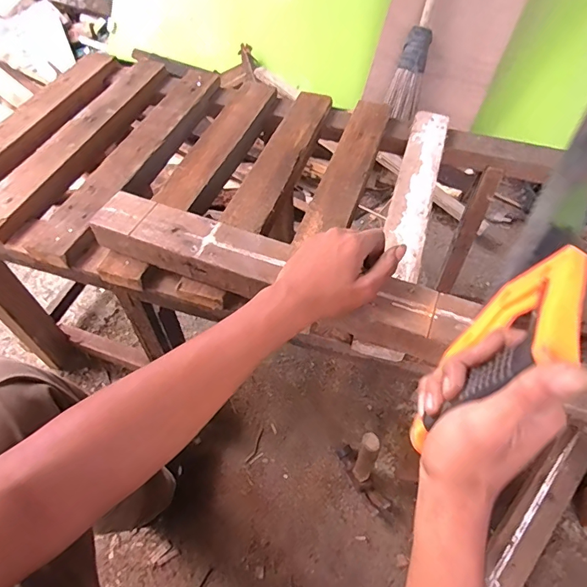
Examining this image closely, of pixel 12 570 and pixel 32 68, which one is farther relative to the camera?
pixel 32 68

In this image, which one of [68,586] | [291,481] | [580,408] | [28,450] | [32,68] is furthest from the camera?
[32,68]

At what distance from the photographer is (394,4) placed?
1.149m

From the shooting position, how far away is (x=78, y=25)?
167.7cm

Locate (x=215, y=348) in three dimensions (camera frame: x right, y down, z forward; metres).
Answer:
(-0.063, 0.045, 0.351)

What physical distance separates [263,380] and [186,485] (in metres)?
0.242

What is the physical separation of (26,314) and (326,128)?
2.082 feet

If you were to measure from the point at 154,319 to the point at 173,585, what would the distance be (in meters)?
0.460

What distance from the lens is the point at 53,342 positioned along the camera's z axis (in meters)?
0.868

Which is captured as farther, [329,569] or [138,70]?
[138,70]

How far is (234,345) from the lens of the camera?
0.358m

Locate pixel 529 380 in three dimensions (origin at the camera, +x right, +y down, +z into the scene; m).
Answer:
(0.121, 0.045, 0.218)

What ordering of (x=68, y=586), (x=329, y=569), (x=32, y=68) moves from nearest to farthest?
(x=68, y=586) < (x=329, y=569) < (x=32, y=68)

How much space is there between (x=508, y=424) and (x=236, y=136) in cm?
57.5

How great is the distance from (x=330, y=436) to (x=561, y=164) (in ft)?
2.022

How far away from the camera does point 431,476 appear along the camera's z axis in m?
0.263

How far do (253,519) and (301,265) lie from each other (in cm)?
54.7

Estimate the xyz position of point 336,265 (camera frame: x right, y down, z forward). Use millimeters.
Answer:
(40, -26, 399)

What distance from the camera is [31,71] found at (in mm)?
1508

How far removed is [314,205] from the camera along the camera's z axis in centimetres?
57.9

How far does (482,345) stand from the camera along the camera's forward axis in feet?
0.893

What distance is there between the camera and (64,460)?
10.87 inches

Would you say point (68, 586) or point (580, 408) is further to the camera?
point (580, 408)
